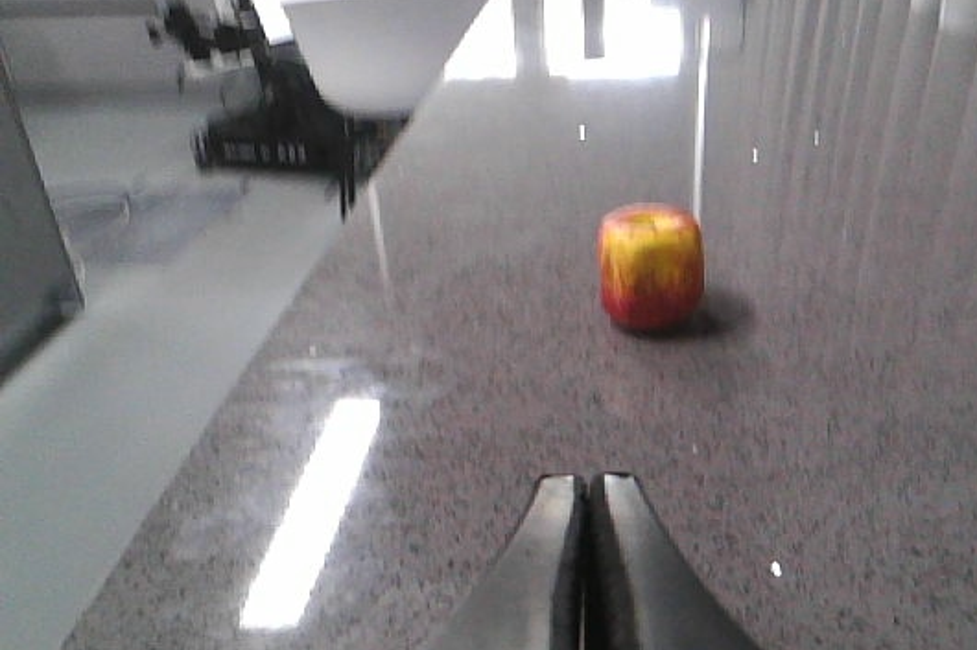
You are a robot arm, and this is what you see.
[INFO] breadth of the apple located at (649, 242) (centimeters): 6.1
[INFO] the apple located at (649, 242) camera distance (centimeters): 52.5
